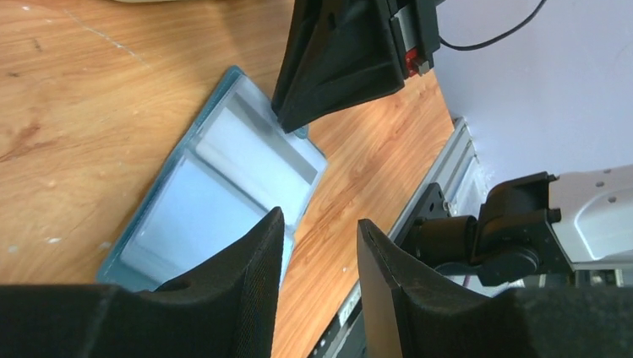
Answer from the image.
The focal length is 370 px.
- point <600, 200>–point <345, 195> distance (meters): 0.199
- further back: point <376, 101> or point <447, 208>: point <447, 208>
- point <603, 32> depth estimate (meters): 0.472
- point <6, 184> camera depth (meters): 0.152
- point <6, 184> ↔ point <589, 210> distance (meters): 0.359
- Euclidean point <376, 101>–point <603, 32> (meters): 0.343
